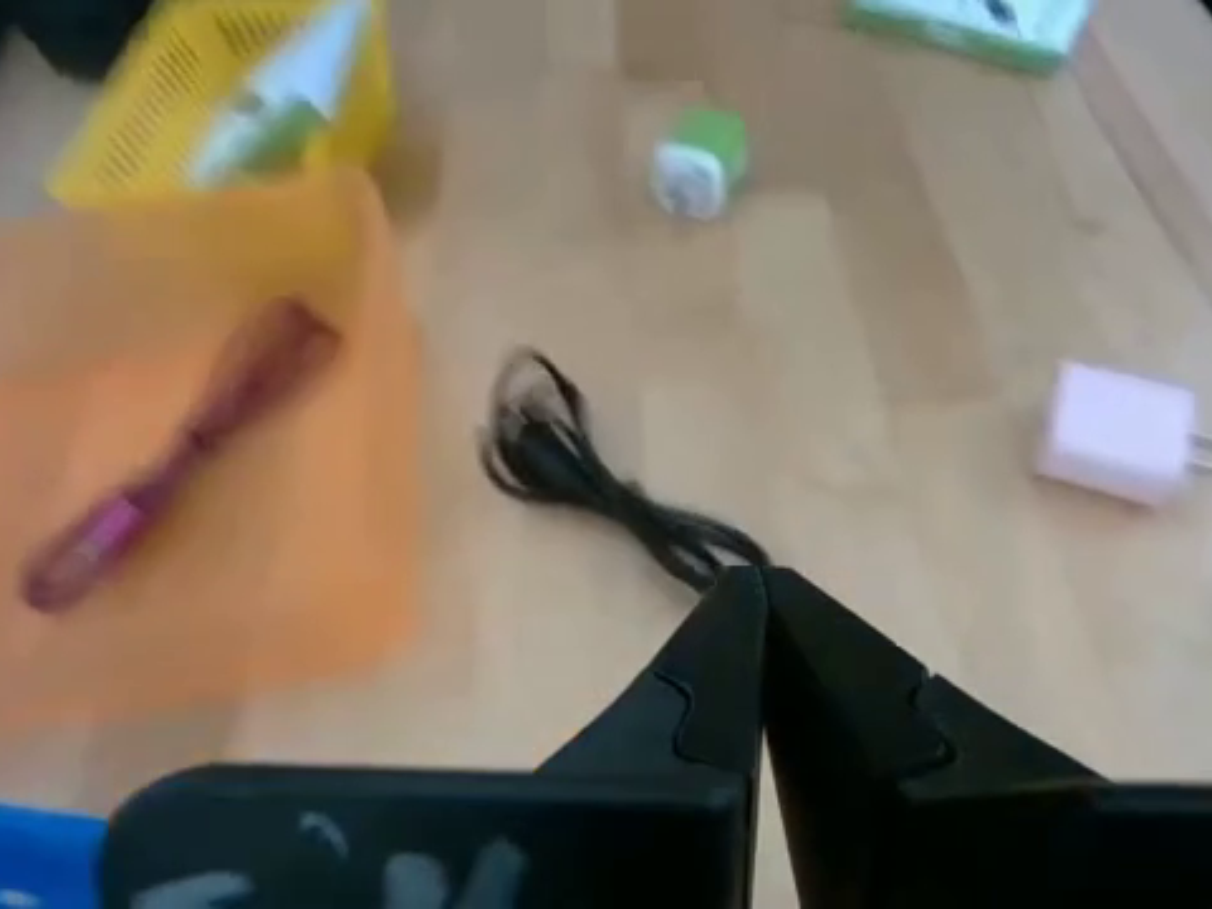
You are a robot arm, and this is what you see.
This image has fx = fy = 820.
The white power adapter: how wide in cm? Round it. Spell it out.
Answer: Four centimetres.
Give me the depth of the white power adapter. Use cm. Round it. Spell it out.
Answer: Twenty-seven centimetres.
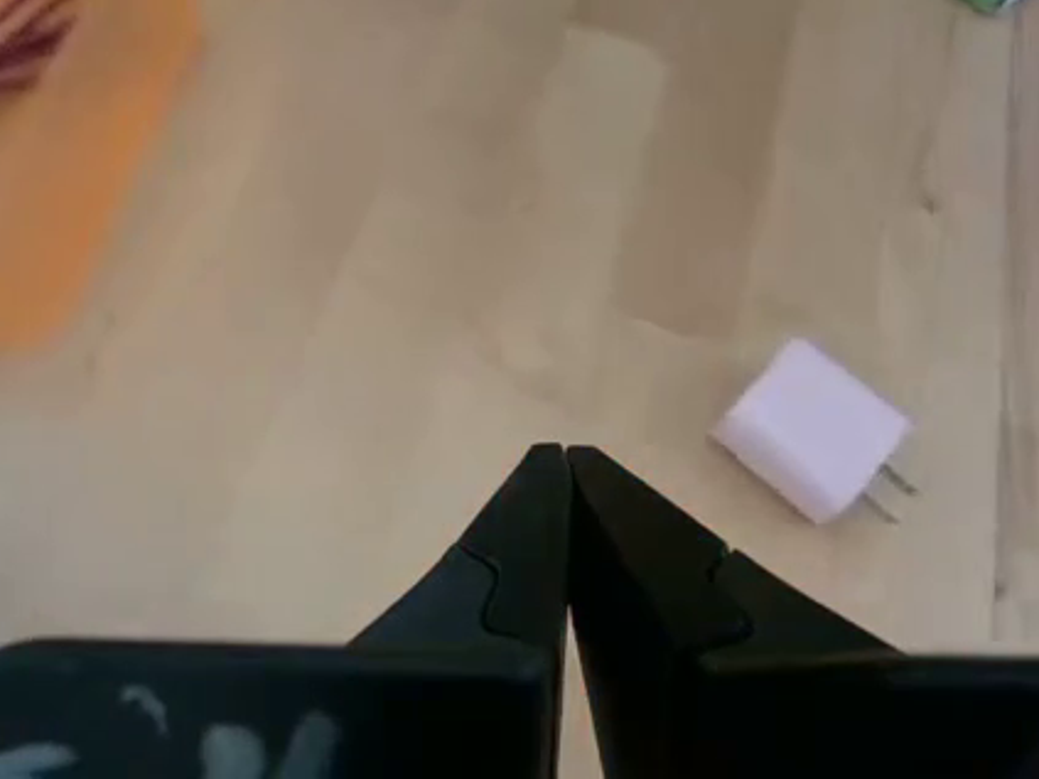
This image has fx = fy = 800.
The small white plug-in charger block at <809, 431>: how wide in cm? Round it. Spell it out.
Answer: Four centimetres.
Give me the depth of the small white plug-in charger block at <809, 431>. Use cm. Round it. Spell it out.
Answer: Twenty-four centimetres.
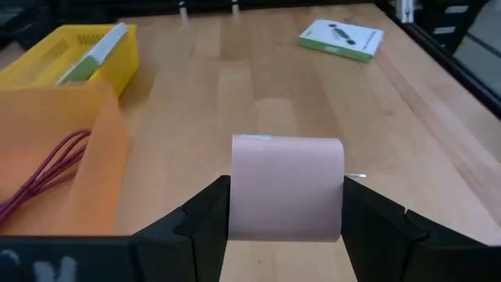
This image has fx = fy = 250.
The pale pink block: how wide in cm? Round it. Spell it out.
Answer: Four centimetres.
Give me the depth of the pale pink block. Use cm. Round it. Spell it out.
Answer: Nine centimetres.
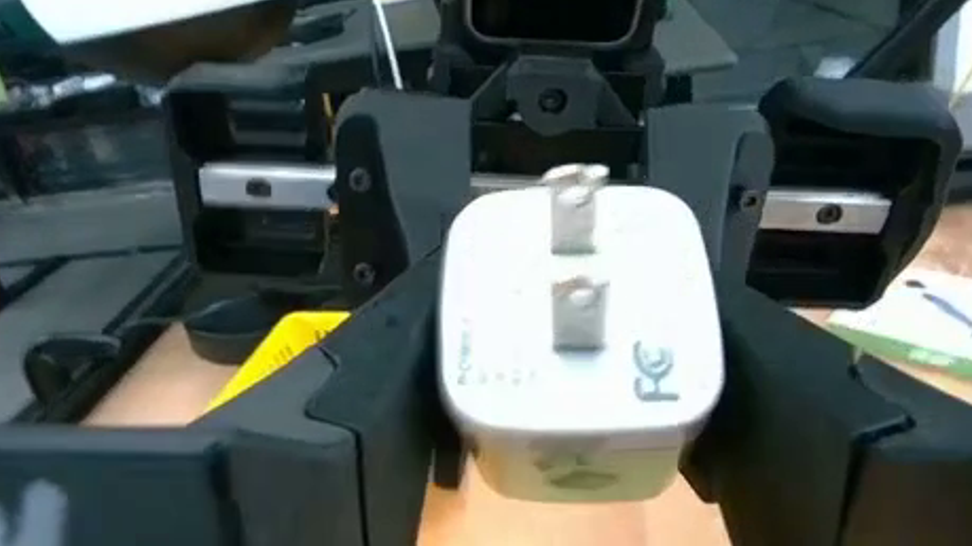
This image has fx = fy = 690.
Give me the depth of the white power adapter. Use cm. Round it. Spell it out.
Answer: Eight centimetres.
